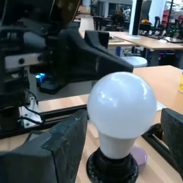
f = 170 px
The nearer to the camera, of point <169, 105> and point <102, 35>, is point <102, 35>.
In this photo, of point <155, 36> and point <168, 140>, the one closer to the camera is point <168, 140>.
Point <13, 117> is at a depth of 49 cm.
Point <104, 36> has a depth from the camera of 26 cm.
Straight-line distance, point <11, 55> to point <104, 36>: 16 cm.
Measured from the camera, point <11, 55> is 14 cm away.
